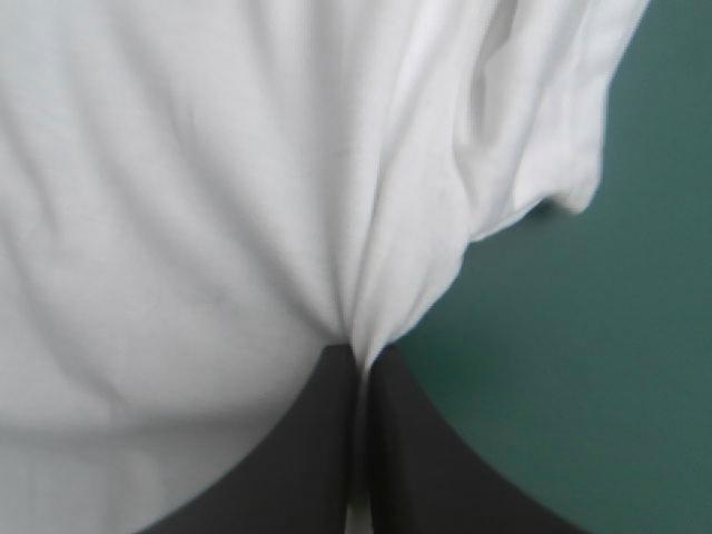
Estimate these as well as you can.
(1) Distance of the spot at x=571, y=229 relative to the spot at x=673, y=185, in inches?
Solution: 1.5 inches
(2) Not the pixel distance, the real one: how far is the spot at x=585, y=227 from the spot at x=639, y=151, in inches?
Solution: 1.2 inches
(3) From where this photo was taken, how far away is the spot at x=571, y=229, in inches?
Solution: 7.4 inches
